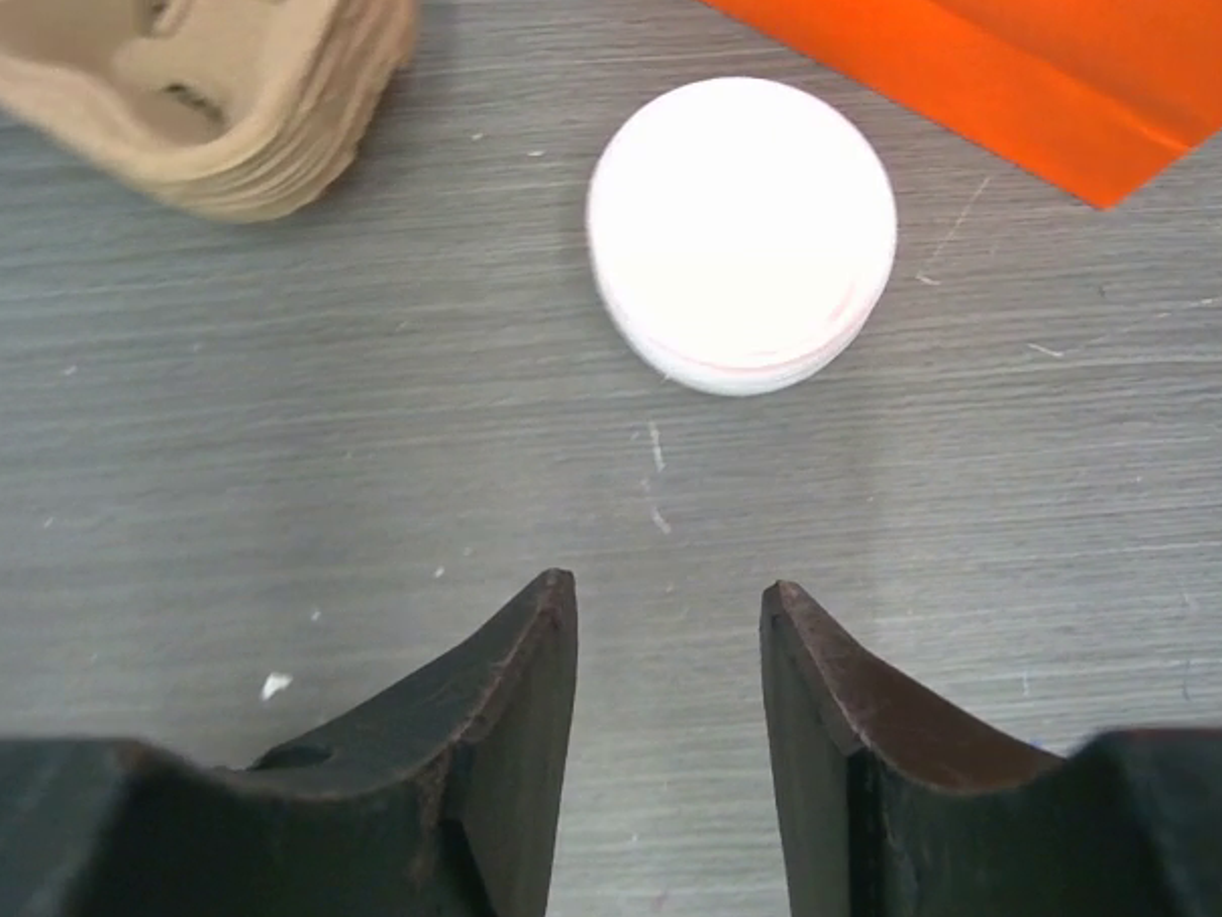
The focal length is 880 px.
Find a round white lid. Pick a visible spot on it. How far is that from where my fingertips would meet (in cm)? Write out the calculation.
Where the fingertips would meet: pixel (666, 600), depth ≈ 14.9 cm
Round white lid: pixel (742, 231), depth ≈ 25.9 cm
Ahead = object depth - fingertip depth = 25.9 - 14.9 = 11.0 cm
Right of the fingertips ≈ 2.0 cm
Down from the fingertips ≈ -9.6 cm
Distance = √(ahead² + right² + down²) = √(11.0² + 2.0² + (-9.6)²) = 14.7 cm
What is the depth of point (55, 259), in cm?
30.3
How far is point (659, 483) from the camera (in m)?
0.300
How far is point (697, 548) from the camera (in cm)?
29.9
